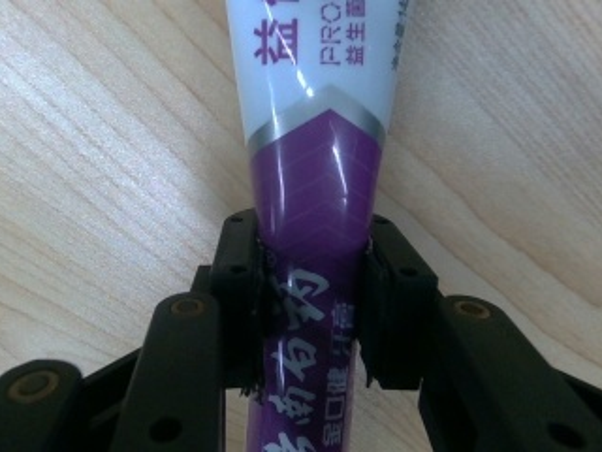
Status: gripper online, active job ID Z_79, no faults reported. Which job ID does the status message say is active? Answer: Z_79
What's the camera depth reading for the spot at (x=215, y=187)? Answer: 4.1 inches
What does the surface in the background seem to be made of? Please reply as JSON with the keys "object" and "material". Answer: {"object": "background surface", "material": "light wood or wood-grain laminate"}
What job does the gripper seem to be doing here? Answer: Gripping a squeeze tube
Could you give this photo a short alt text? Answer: A black robotic gripper holds a shiny tube with Chinese lettering above a pale wood-grain surface.
